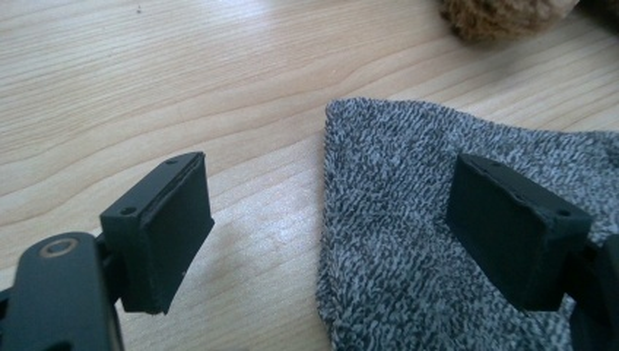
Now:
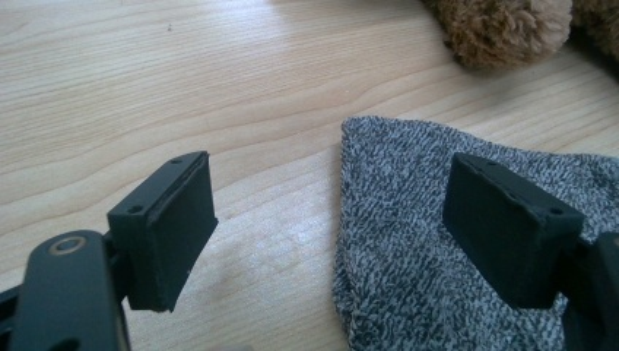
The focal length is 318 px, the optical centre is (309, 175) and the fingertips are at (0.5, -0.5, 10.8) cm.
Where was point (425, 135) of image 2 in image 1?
[418, 117]
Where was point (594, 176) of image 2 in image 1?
[609, 155]
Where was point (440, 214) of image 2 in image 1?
[437, 206]
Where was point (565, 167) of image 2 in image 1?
[576, 147]
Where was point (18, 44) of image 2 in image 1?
out of view
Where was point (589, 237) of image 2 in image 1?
[602, 229]
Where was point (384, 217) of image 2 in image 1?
[372, 211]
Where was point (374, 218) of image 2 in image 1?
[361, 213]
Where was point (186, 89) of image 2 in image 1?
[157, 77]
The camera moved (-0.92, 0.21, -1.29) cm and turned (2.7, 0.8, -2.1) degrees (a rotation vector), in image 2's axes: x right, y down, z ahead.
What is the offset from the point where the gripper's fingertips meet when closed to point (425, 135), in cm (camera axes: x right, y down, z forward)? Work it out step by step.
In image 1: (418, 117)
Lens distortion: small
Corrected for the turn = (418, 117) rotated by (-2.7, -0.8, 2.1) degrees = (414, 136)
Parallax in x = 414 - 425 = -11 px
Pixels from centre = 414 - 309 = 105 px
Depth = (focal length · move right - pixels from centre · move ahead) / parallax = (318 · (-0.92) - 105 · (-1.29)) / (-11) = (-292.56 - (-135.45)) / (-11) = -157.11 / (-11) = 14.3 cm
Right of the camera = (x - centre x) · depth / focal length = (425 - 309) · 14.3 / 318 = 5.2 cm
Down from the camera = (y - centre y) · depth / focal length = (135 - 175) · 14.3 / 318 = -1.8 cm
Offset = (right, down, depth) - fingertips = (5.2, -1.8, 14.3) - (0.5, -0.5, 10.8) = (4.7, -1.3, 3.5) cm
Would the fingertips close on that exact spot? no
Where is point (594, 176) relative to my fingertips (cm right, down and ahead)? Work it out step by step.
In image 1: (609, 155)
Lens distortion: small
Corrected for the turn = (609, 155) rotated by (-2.7, -0.8, 2.1) degrees = (601, 181)
Parallax in x = 601 - 594 = 7 px, too small to triangulate
Depth ≈ 14.7 cm
Right of the camera = (x - centre x) · depth / focal length = (594 - 309) · 14.7 / 318 = 13.2 cm
Down from the camera = (y - centre y) · depth / focal length = (176 - 175) · 14.7 / 318 = 0.0 cm
Offset = (right, down, depth) - fingertips = (13.2, 0.0, 14.7) - (0.5, -0.5, 10.8) = (12.7, 0.5, 3.9) cm
Would the fingertips close on that exact spot? no
